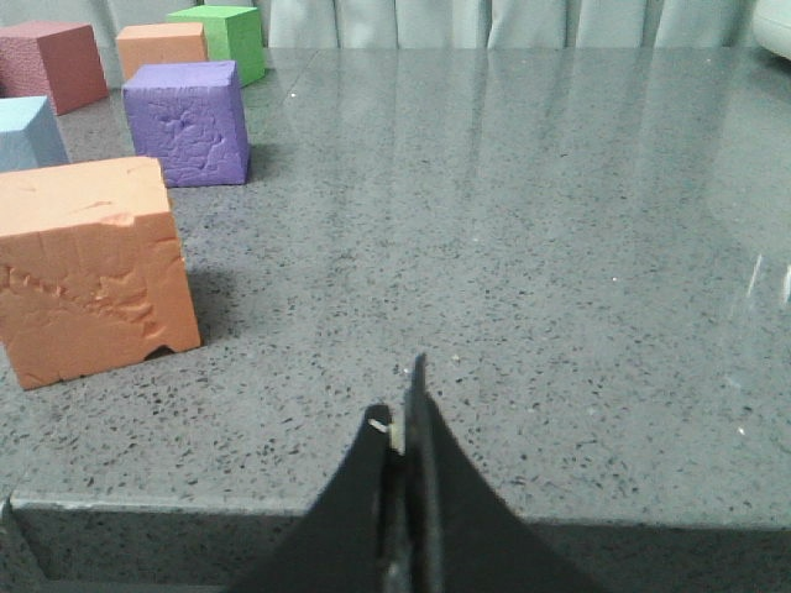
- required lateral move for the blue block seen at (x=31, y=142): left
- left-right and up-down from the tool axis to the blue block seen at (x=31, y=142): left 176 millimeters; up 31 millimeters
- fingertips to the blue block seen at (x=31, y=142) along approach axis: 198 millimeters
